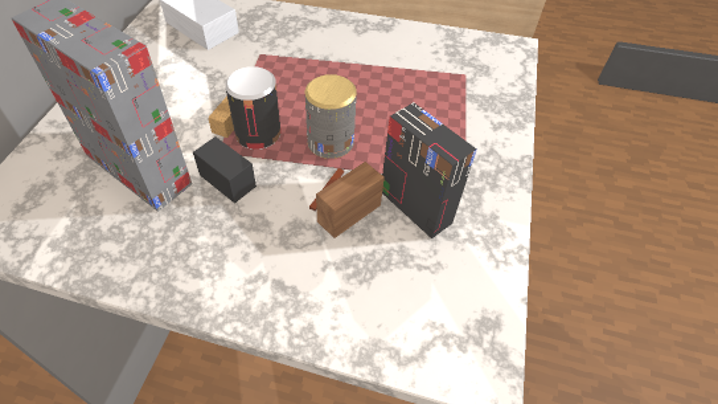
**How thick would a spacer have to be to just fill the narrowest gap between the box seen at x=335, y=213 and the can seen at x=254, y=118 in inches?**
6.2

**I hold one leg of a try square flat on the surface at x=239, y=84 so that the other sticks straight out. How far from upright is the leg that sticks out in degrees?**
0

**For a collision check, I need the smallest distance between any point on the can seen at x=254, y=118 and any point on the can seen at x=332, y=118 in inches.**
1.8

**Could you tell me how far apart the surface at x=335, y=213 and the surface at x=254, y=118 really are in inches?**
8.0

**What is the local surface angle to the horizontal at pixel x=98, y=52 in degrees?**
0

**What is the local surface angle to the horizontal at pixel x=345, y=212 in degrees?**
89

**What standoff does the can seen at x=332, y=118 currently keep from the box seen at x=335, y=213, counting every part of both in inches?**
2.7

